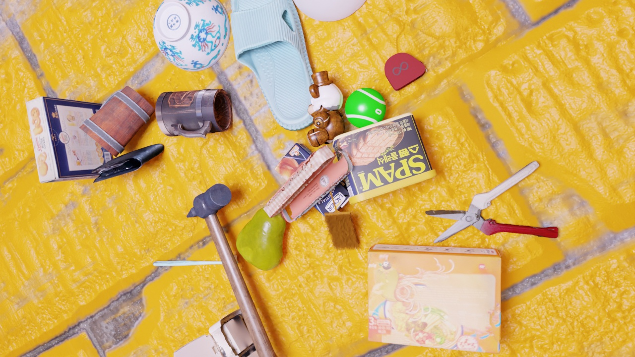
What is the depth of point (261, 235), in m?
0.772
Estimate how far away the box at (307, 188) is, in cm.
71.0
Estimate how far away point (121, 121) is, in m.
0.798
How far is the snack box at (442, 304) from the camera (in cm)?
71.2
